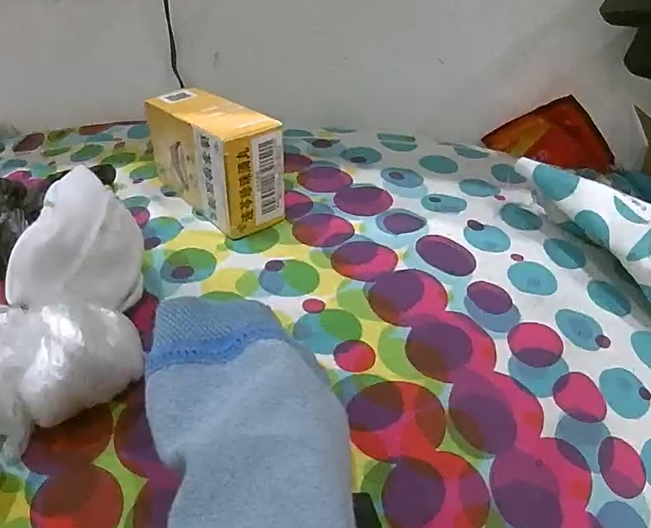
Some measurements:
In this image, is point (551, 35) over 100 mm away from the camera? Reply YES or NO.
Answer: YES
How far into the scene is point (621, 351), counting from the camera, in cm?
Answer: 18
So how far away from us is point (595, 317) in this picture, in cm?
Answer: 19
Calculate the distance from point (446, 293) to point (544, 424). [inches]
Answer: 3
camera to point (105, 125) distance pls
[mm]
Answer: 347
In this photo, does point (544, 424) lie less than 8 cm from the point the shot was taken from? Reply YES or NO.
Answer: NO
